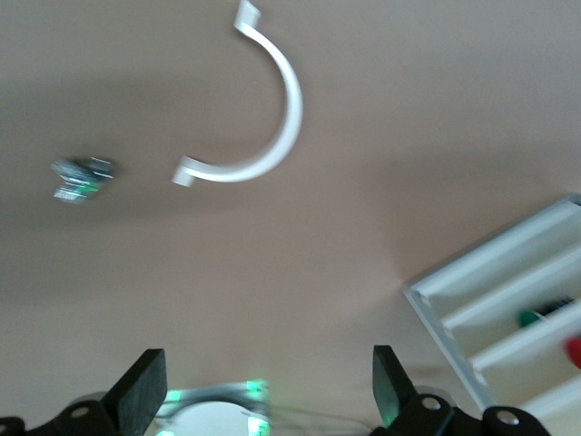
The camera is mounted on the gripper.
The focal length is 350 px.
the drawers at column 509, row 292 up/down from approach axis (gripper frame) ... Down: 2.0 inches.
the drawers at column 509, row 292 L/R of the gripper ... Right.
